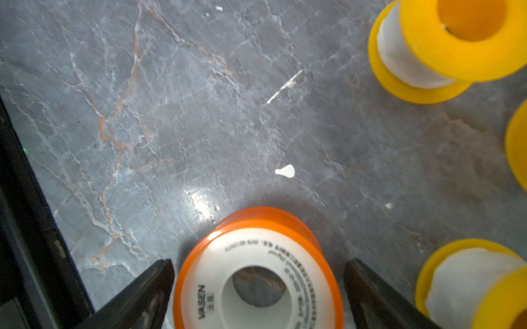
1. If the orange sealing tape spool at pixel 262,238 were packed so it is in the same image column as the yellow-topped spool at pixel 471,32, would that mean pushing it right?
yes
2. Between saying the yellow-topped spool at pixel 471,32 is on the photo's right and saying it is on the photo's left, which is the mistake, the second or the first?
the second
